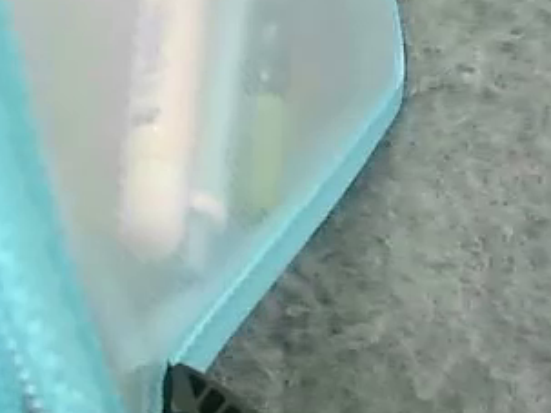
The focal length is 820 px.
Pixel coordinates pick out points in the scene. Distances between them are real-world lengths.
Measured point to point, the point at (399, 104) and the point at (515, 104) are 3.9cm apart.
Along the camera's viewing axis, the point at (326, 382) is 24.2cm out.
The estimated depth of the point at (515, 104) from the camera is 27.3cm.
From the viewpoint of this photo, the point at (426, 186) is 25.9cm away.
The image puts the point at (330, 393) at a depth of 24.2cm.
